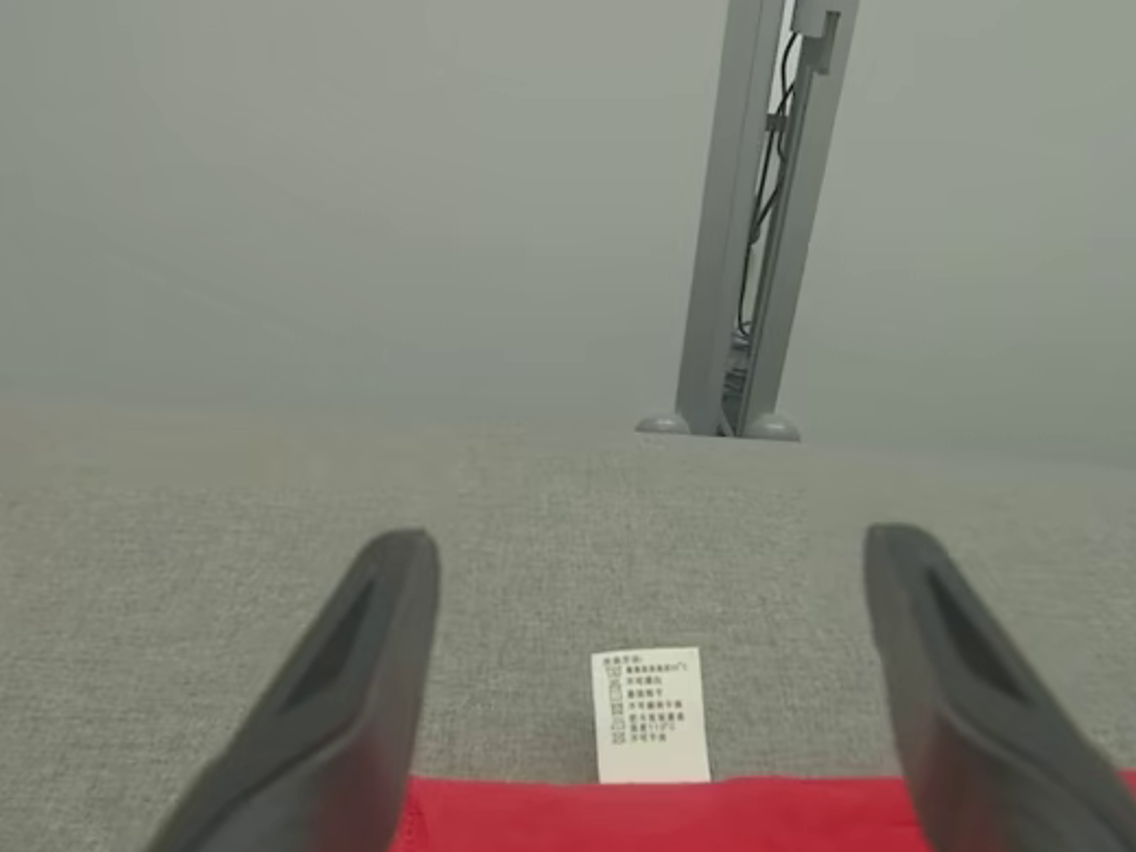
Stitching this image onto the right end of a panorama, would the post at (778, 86) sit nearer the stitch line than the far edge? -> No.
In photo terms, if a rope tied to the post at (778, 86) is pulled rightwards, does the post at (778, 86) move away from the centre or toward the centre? -> Away from the centre.
